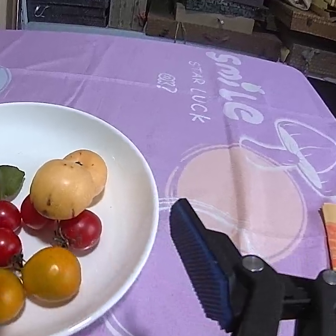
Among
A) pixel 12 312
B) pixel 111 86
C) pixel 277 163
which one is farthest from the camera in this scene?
pixel 111 86

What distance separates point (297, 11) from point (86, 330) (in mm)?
1270

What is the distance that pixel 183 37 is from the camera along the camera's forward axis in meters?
1.185

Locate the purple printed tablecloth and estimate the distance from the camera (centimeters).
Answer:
(84, 71), 44.3 centimeters

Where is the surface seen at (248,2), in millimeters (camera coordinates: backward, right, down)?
(-1111, 393, -674)

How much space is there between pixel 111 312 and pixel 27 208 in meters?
0.102

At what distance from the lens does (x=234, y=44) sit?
120.8 cm

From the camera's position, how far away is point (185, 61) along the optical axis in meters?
0.525

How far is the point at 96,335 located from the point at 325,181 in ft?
1.045

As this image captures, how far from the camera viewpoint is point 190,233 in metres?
0.105

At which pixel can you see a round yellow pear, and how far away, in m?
[60, 189], 0.185 m

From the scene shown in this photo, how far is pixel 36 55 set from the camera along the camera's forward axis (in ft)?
1.504

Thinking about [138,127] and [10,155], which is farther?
[138,127]

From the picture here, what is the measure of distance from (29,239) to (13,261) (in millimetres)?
39

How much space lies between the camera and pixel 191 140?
1.181 ft

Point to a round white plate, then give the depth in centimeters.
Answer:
[123,196], 25.6 centimeters

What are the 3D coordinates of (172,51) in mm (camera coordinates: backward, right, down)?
(-550, 17, -222)

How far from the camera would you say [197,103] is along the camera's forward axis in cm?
42.2

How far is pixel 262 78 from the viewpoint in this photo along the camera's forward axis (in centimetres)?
53.3

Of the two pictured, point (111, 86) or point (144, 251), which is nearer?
point (144, 251)
